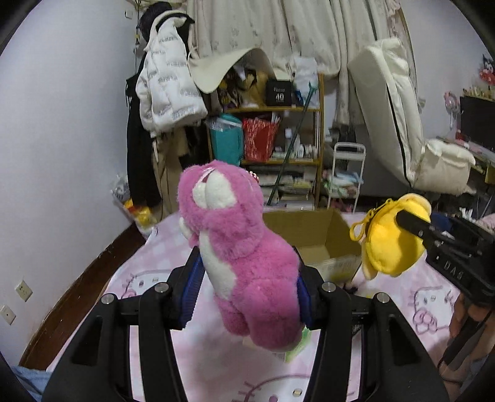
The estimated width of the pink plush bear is 4.3 centimeters.
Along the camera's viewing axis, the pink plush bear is 8.2 centimeters out.
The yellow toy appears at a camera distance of 15.6 centimeters.
